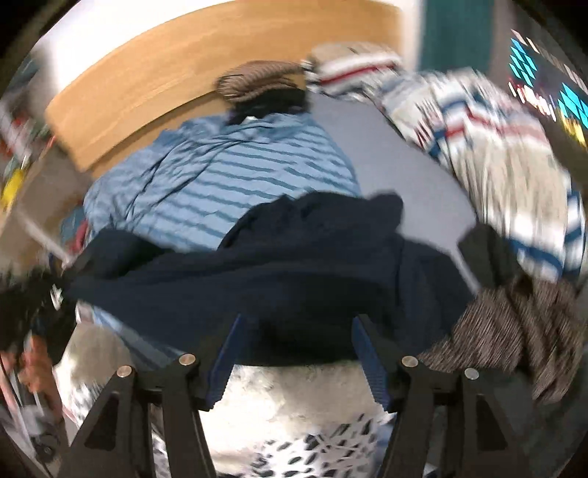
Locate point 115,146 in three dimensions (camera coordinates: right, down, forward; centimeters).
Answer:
(-66.2, -39.9, 57.2)

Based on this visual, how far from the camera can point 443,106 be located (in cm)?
40.7

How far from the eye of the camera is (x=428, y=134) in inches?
18.09

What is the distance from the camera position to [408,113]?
19.20 inches

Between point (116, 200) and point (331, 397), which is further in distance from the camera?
point (116, 200)

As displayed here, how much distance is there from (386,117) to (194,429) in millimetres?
820

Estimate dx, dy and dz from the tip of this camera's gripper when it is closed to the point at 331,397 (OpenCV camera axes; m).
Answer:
(0.032, 0.090, 0.040)

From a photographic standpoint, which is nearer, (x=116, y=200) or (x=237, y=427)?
(x=237, y=427)

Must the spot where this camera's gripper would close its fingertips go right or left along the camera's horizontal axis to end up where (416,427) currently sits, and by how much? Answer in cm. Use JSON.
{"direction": "right", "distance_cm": 3.2}

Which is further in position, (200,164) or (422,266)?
(200,164)

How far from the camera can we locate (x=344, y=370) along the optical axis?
18.3 centimetres

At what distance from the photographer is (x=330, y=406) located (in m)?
0.16

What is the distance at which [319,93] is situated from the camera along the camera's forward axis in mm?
719

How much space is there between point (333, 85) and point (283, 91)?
22.5 cm

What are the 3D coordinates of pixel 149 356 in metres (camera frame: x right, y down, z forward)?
(-0.260, 0.186, 0.315)

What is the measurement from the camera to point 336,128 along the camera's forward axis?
58.4 cm

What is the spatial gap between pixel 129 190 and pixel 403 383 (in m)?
0.69

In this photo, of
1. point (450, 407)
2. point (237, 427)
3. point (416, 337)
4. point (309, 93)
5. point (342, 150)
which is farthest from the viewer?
point (309, 93)

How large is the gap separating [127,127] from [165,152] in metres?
0.23

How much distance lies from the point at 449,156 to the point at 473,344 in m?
0.45

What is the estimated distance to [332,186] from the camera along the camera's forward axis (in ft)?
1.50

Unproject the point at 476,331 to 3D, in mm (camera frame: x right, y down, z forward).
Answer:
(261, 111, 231)

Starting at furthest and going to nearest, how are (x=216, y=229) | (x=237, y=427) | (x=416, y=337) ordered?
(x=216, y=229)
(x=416, y=337)
(x=237, y=427)

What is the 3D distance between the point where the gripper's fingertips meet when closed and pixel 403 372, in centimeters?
7.5

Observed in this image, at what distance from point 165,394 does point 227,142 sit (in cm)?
65.1

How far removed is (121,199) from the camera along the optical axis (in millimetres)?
466

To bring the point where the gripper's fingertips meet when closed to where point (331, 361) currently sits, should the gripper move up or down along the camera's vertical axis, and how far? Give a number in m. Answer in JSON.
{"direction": "down", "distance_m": 0.063}
